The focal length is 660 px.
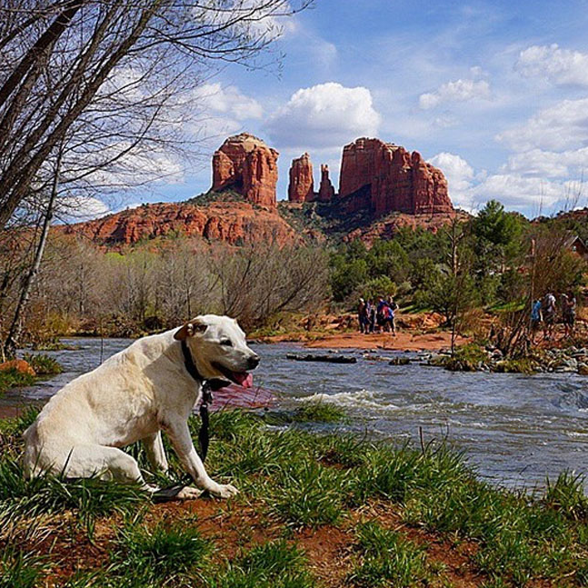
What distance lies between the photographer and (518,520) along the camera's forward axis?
13.6ft

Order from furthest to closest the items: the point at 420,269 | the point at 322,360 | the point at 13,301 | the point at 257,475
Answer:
the point at 420,269 > the point at 322,360 > the point at 13,301 > the point at 257,475

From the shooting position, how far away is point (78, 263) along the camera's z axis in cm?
3448

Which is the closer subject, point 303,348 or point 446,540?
point 446,540

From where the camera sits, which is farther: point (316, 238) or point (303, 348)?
point (316, 238)

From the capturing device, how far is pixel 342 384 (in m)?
16.3

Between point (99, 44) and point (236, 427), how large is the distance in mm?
4896

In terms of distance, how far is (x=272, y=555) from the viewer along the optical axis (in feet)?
10.7

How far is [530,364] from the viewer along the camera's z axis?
2007 centimetres

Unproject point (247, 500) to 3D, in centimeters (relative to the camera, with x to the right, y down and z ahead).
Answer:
(-29, 128, 407)

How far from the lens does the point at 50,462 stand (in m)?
3.53

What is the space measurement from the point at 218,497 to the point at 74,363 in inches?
628

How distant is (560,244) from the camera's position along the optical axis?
2014cm

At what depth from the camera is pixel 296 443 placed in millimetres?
5586

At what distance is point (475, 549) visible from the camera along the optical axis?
12.4ft

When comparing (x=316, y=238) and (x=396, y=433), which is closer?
(x=396, y=433)

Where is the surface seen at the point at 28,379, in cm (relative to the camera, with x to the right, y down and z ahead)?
(-519, 167, 1287)

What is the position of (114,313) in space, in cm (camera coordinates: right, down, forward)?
(-1113, 124, 4079)

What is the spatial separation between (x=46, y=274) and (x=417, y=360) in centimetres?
1269

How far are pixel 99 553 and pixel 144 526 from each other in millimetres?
288

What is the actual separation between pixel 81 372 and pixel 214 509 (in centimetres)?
1331

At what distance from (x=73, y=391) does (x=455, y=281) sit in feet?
101

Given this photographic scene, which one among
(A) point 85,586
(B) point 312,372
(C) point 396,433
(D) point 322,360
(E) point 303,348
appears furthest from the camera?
(E) point 303,348
